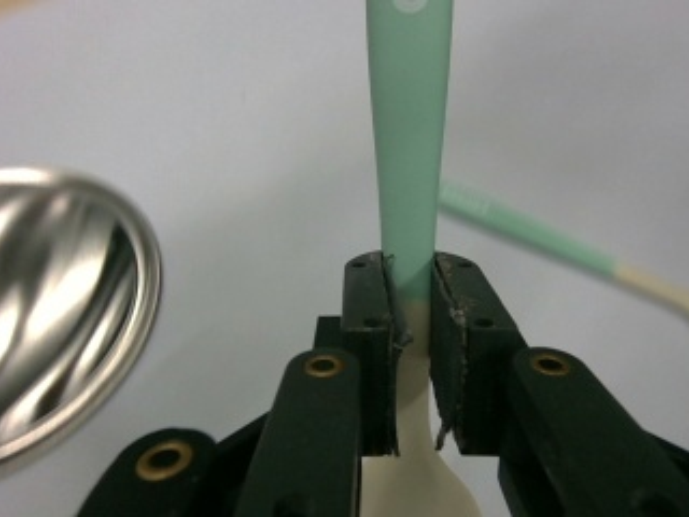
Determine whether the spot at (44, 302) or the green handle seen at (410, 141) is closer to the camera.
green handle seen at (410, 141)
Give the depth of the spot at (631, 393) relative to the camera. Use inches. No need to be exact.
8
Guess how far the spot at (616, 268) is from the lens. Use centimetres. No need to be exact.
22
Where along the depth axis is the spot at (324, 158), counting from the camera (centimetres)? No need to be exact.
26
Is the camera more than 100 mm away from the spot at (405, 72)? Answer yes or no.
no
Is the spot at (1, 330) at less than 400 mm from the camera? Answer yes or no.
yes
